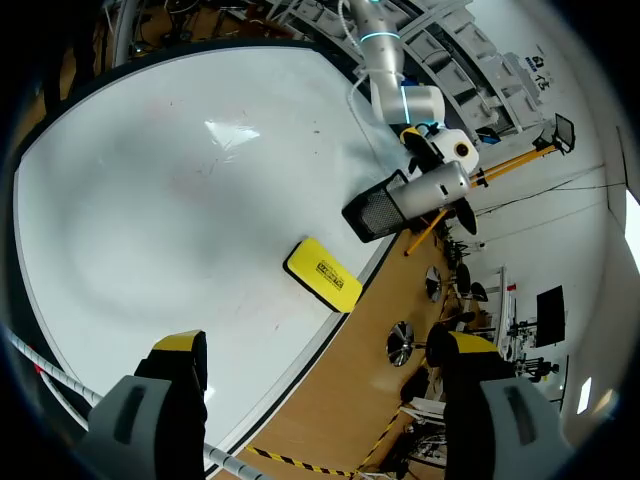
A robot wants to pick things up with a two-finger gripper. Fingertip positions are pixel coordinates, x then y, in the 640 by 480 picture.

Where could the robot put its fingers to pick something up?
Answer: [[303, 304], [335, 256]]

